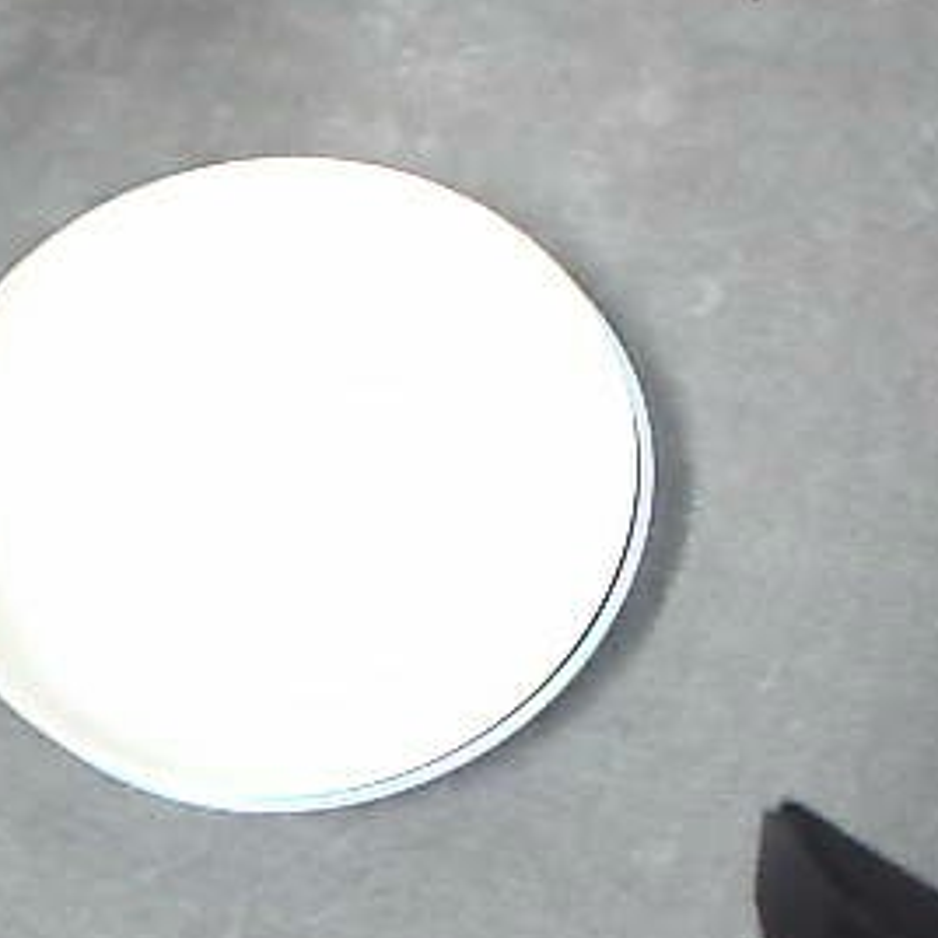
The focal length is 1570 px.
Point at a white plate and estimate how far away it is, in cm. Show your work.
Position in the image: (271, 477)
Endpoints: (38, 729), (528, 239)
Apparent size = √((528 - 38)² + (729 - 239)²) = 693 px
Actual size ≈ 20.3 cm
Depth = focal length × actual size / apparent size = 1570 × 20.3 / 693 = 46.0 cm
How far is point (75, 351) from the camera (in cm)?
49.6
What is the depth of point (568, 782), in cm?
41.7
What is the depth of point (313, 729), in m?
0.43
